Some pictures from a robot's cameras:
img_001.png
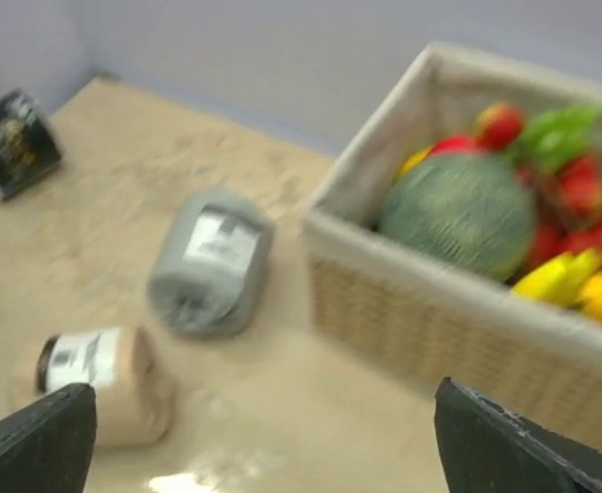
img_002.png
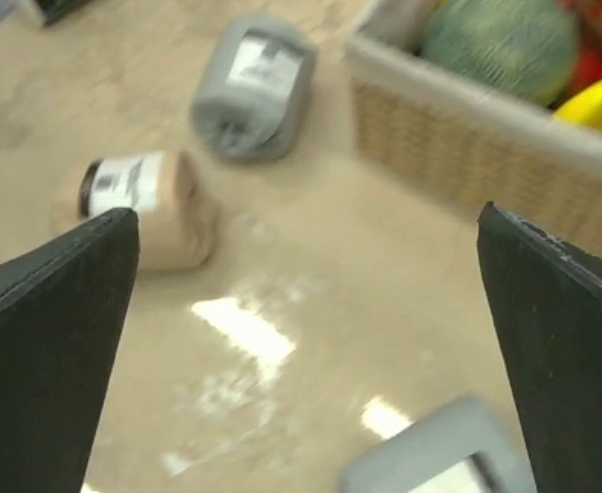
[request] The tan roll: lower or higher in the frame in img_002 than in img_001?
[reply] Higher.
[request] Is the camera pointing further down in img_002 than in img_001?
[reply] Yes.
